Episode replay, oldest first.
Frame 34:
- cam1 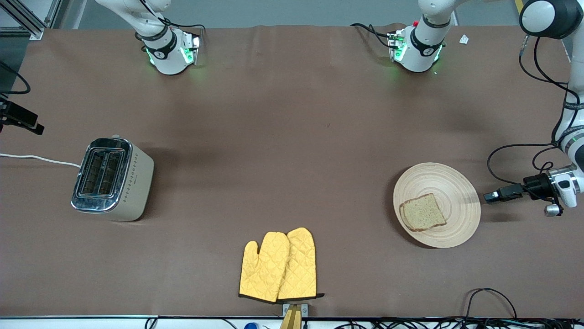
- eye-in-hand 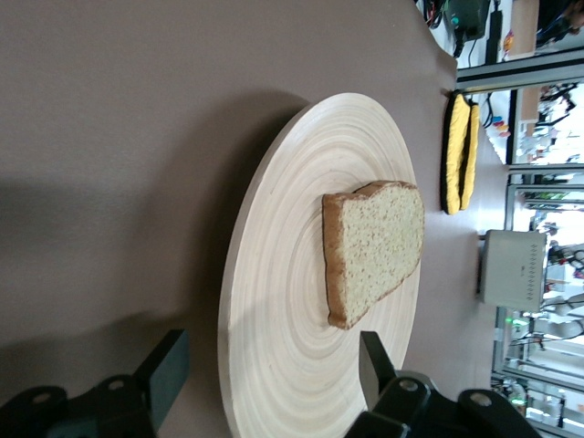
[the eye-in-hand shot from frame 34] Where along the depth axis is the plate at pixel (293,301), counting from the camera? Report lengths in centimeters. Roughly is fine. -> 27 cm
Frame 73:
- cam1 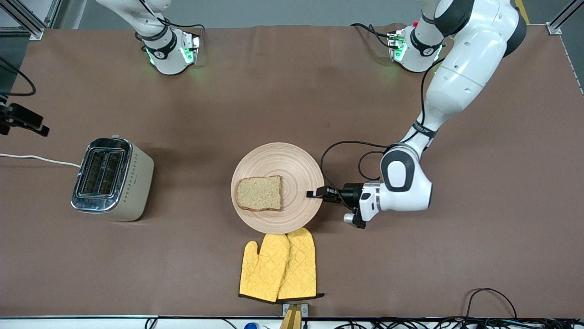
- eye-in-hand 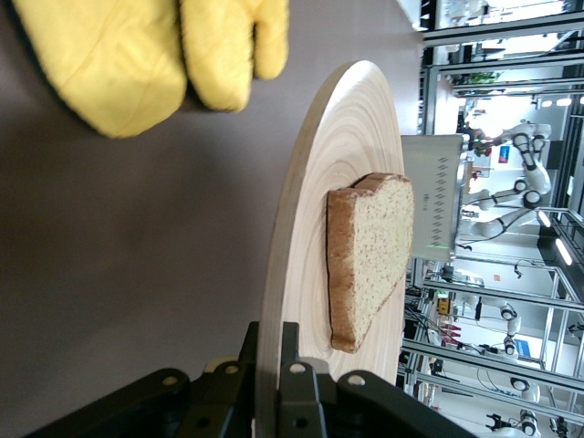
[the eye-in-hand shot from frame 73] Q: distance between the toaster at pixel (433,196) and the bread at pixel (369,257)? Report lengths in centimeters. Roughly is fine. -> 43 cm
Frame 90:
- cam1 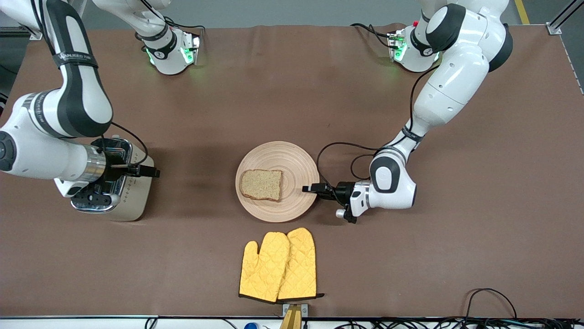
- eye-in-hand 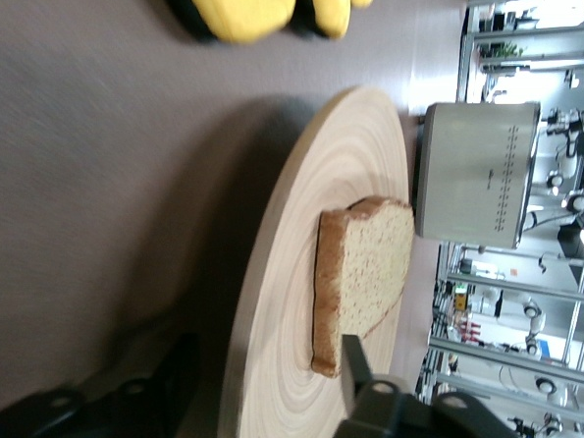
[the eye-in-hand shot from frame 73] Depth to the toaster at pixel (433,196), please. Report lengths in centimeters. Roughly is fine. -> 63 cm
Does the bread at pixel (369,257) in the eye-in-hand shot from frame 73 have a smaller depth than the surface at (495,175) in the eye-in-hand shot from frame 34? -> yes
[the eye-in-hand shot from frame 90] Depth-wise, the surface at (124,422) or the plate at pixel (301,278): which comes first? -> the surface at (124,422)
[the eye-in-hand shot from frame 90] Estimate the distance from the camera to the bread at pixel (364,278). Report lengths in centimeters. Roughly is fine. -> 28 cm
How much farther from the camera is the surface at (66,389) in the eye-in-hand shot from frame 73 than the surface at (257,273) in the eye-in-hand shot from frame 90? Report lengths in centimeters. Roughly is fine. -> 6 cm
